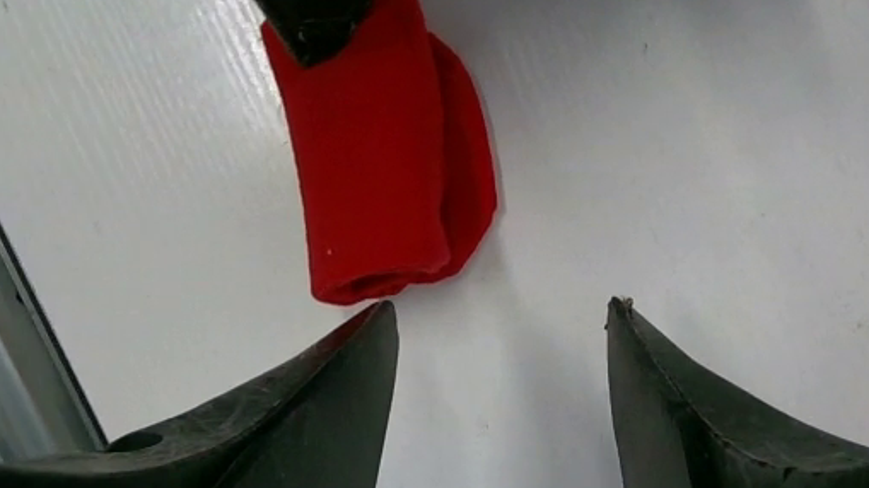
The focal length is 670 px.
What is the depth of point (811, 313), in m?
0.223
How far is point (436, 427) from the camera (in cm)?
22.5
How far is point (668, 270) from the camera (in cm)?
22.1
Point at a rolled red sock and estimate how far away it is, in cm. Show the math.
Pixel: (384, 157)
Opposite edges: (363, 22), (414, 284)
Size in the image = √((414 - 363)² + (284 - 22)²) = 267 px
Physical size ≈ 7.6 cm
Distance from the camera = focal length × physical size / size in the image = 670 × 7.6 / 267 = 19.1 cm
